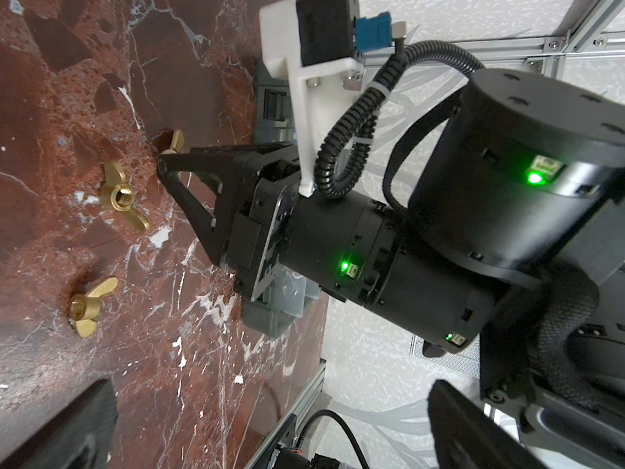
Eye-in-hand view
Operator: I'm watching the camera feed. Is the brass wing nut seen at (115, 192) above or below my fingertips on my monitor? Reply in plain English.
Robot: The brass wing nut seen at (115, 192) appears above the fingertips in the photo.
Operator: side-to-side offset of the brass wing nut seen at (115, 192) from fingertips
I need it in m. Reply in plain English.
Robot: Compared with the fingertips, the brass wing nut seen at (115, 192) sits off to the side by 0.098 m left.
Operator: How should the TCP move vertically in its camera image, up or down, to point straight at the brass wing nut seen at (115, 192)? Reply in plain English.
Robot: For pointing at the brass wing nut seen at (115, 192), the required shift in the wrist image is up.
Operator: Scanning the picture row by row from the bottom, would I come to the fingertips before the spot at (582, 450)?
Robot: No.
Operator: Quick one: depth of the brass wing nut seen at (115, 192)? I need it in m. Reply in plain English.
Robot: Relative to the camera, the brass wing nut seen at (115, 192) sits at a depth of 0.192 m.
